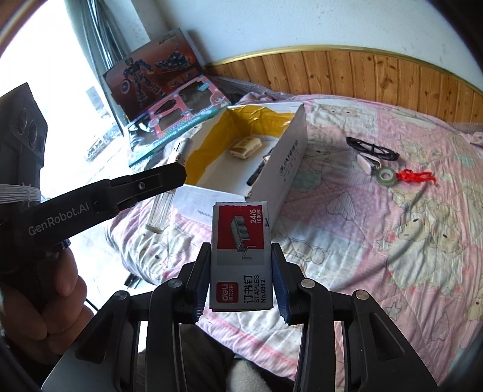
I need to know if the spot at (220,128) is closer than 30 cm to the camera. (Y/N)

N

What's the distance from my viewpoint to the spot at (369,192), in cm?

30.6 cm

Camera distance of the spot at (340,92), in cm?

55.6 cm

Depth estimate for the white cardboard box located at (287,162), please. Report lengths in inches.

13.1 in

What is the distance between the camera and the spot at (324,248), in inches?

10.7 in

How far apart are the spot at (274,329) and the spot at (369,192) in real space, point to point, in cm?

30.2 cm

